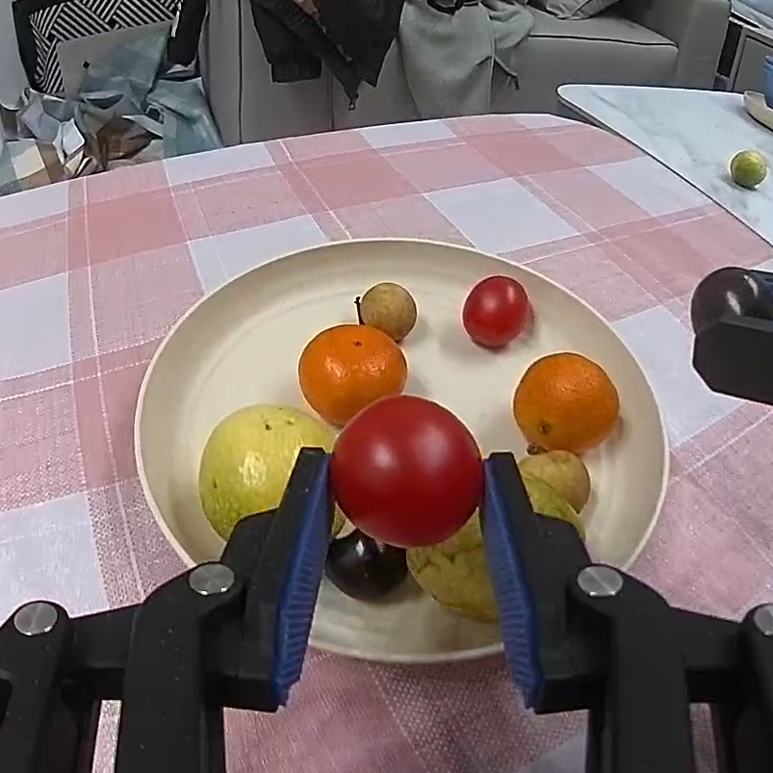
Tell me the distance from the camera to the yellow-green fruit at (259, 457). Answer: Somewhere near 15.9 centimetres.
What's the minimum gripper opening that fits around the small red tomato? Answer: Close to 3.2 centimetres.
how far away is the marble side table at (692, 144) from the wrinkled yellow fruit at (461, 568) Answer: It's about 77.6 centimetres.
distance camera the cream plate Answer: 23.8 centimetres or so.
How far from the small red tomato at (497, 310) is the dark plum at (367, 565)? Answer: roughly 12.8 centimetres
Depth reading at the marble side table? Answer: 74.4 centimetres, roughly.
